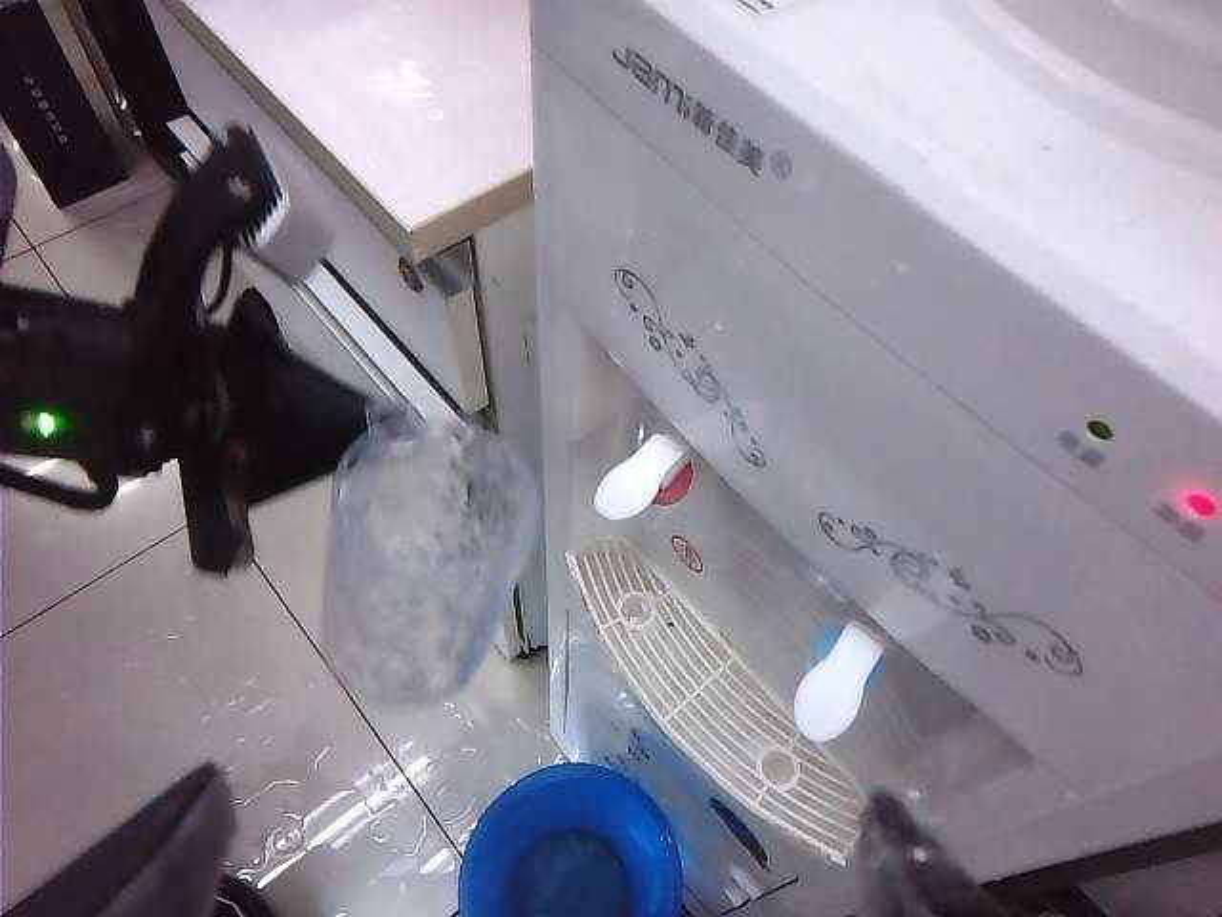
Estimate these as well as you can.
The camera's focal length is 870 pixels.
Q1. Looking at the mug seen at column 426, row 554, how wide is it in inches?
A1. 2.8 inches

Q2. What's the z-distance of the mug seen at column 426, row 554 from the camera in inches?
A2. 12.2 inches

